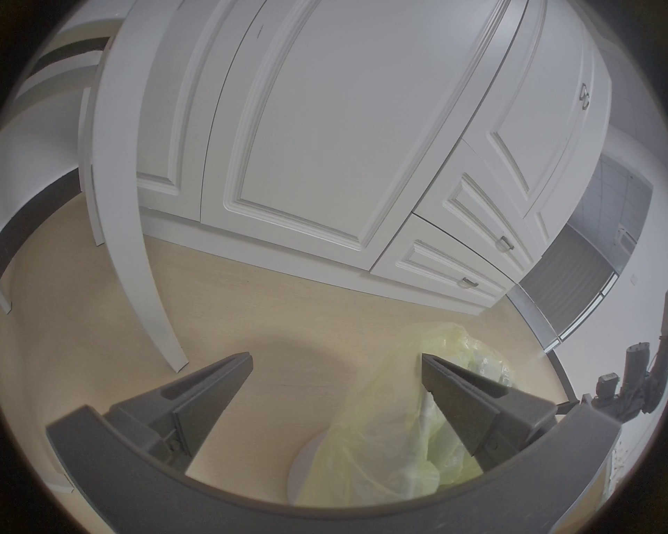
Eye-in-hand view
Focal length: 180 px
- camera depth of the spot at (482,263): 49 cm.
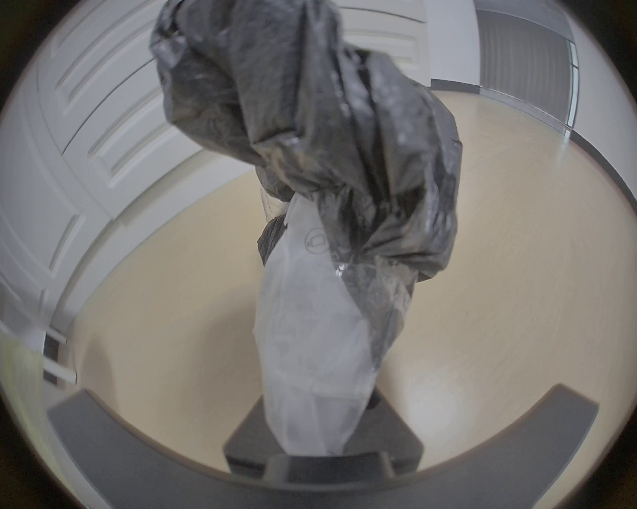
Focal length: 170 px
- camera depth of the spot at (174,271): 18 cm.
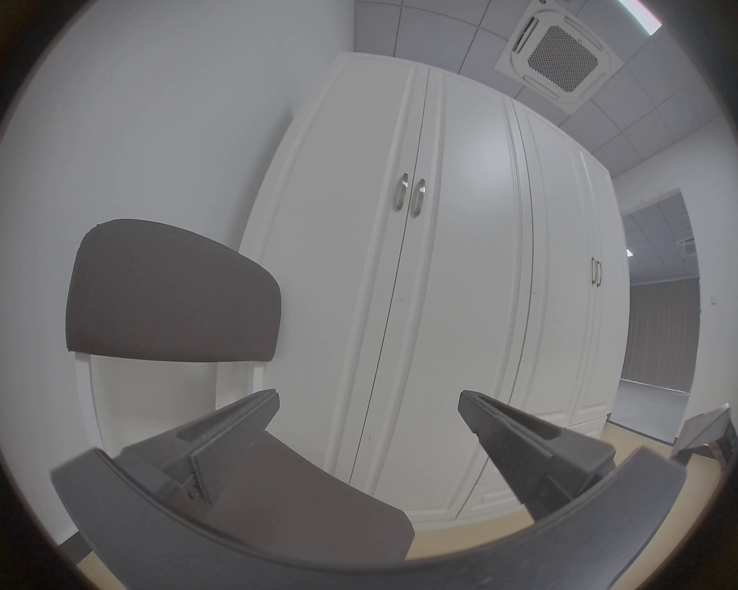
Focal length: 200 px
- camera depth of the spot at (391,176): 47 cm.
